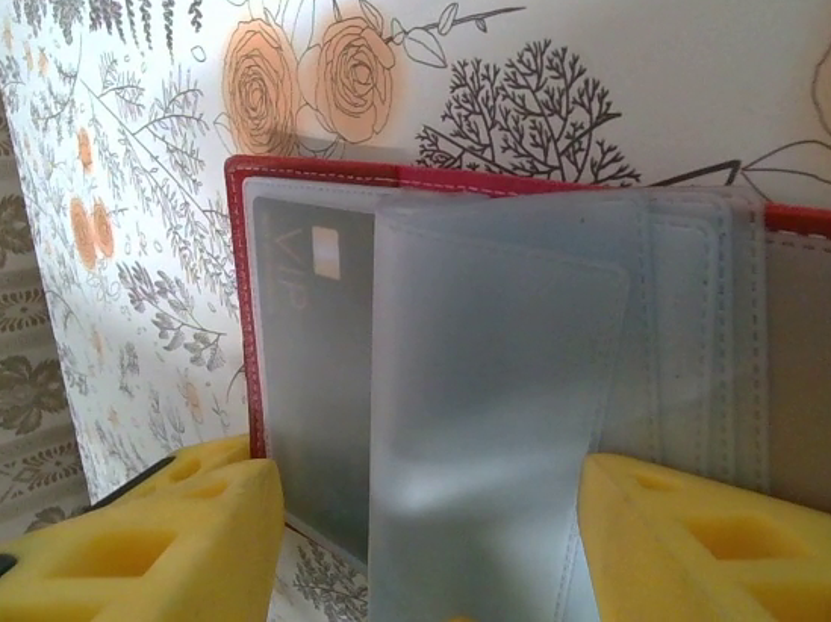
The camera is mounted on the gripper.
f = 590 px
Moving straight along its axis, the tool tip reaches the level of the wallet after 1.2 cm.
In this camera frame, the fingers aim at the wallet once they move up.
